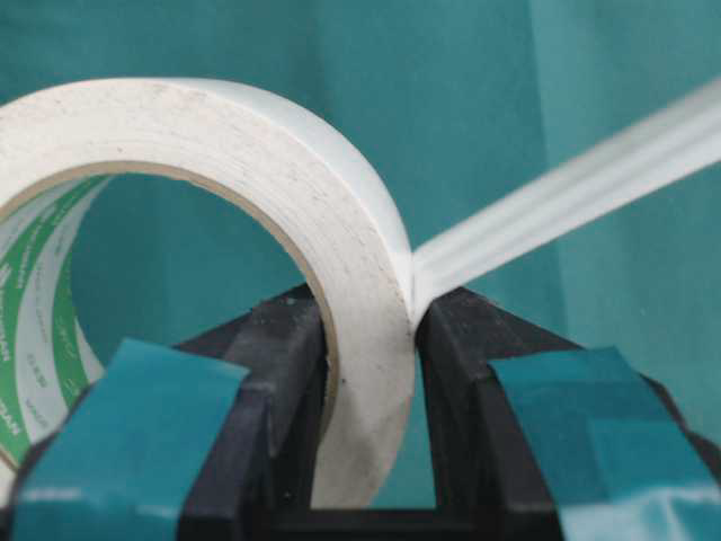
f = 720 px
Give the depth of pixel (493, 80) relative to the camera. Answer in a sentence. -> Pixel (493, 80) sits about 31.2cm away.
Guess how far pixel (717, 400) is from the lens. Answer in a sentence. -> Pixel (717, 400) sits about 30.5cm away.
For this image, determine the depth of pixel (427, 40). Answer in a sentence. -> It's 31.1cm away.
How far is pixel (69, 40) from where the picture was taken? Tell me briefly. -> Close to 30.5cm.
